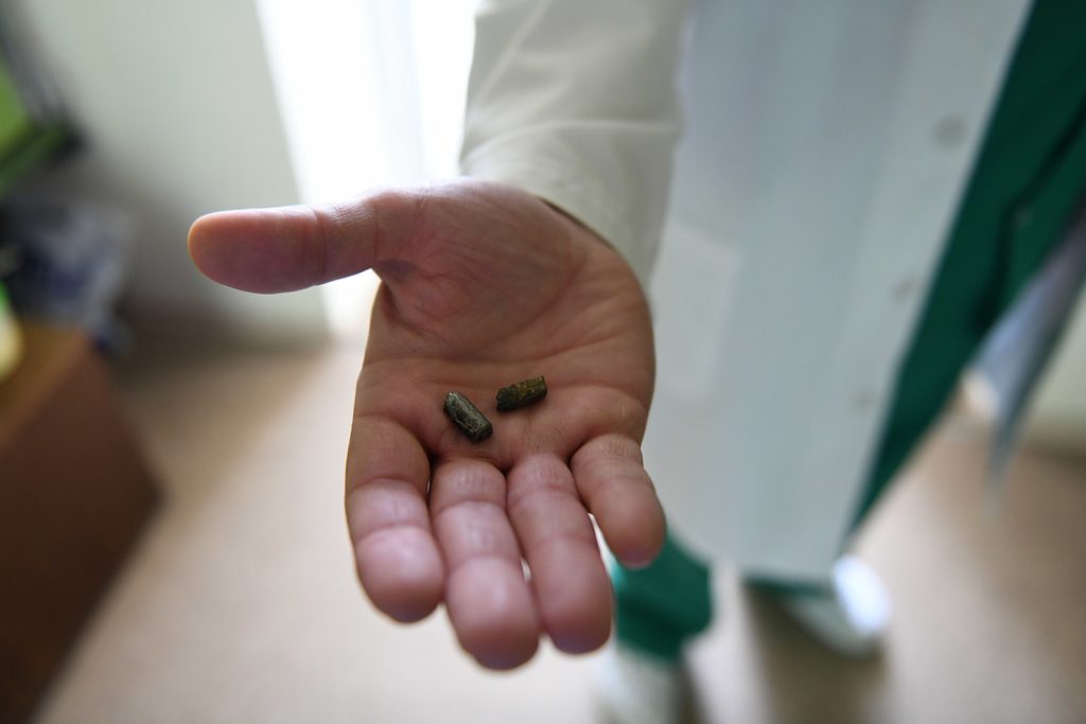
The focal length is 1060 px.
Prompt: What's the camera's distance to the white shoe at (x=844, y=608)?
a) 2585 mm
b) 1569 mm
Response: b

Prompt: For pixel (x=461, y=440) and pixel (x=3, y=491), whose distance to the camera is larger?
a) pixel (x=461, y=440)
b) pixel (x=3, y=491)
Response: b

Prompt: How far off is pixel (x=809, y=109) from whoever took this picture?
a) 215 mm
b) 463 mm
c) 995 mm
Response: c

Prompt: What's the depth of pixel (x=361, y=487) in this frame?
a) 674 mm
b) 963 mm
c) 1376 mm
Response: a

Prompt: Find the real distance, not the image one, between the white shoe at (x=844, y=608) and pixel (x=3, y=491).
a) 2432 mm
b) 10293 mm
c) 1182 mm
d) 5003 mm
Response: c

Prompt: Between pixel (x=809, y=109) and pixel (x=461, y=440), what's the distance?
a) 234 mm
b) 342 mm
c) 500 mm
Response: c

